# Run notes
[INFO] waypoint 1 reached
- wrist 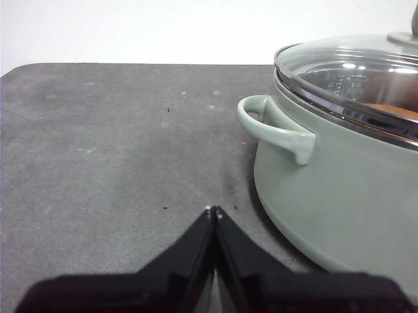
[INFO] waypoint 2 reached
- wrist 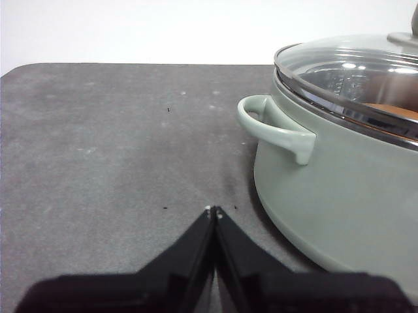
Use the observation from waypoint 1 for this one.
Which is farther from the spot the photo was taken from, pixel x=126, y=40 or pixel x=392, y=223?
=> pixel x=126, y=40
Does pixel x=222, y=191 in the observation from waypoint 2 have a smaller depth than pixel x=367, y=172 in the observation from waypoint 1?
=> no
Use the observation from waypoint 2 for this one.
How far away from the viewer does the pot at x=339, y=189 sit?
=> 0.196 meters
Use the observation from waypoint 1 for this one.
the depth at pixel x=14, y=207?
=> 0.297 meters
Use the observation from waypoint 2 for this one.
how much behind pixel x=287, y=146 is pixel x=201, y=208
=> 0.104 meters
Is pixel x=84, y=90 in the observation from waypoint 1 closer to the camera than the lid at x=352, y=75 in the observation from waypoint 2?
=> no
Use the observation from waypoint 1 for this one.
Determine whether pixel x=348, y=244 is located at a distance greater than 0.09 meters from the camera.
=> yes
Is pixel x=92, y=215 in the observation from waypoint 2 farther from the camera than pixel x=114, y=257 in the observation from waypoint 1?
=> yes
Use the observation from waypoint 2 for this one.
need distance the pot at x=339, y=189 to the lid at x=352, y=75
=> 0.185 meters
